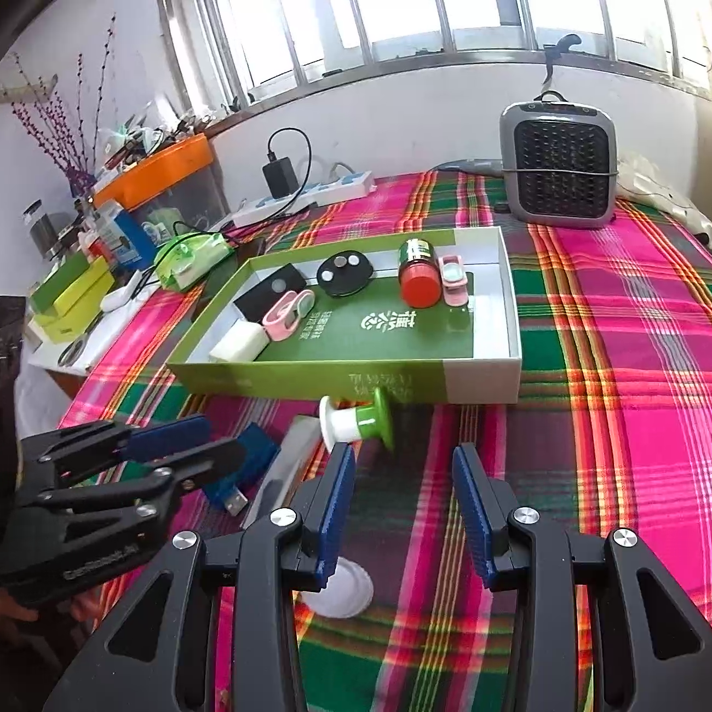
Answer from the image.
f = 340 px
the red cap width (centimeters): 2.7
